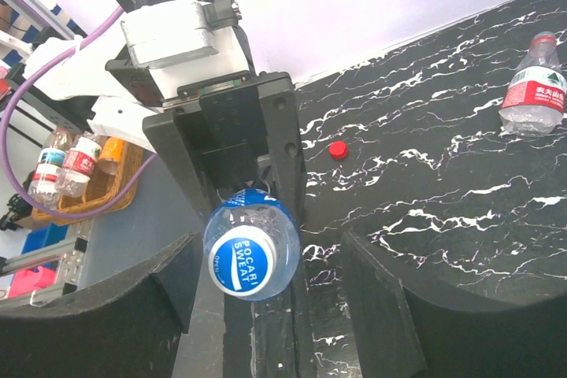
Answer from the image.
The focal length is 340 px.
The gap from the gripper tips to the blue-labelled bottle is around 0.9 centimeters.
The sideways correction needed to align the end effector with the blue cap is 1.3 centimeters left.
